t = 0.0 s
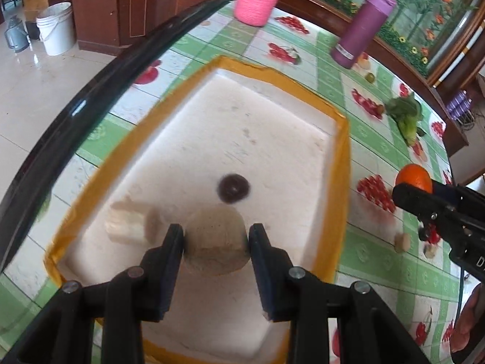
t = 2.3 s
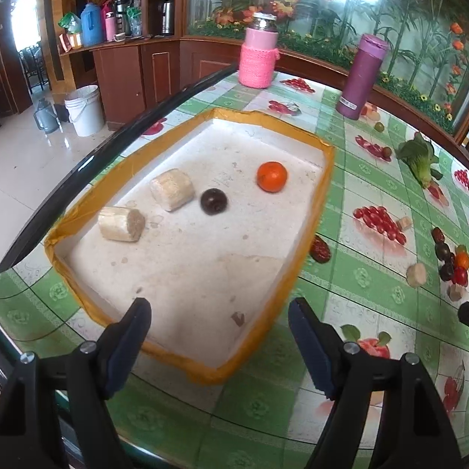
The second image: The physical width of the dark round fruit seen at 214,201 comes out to 3 cm.
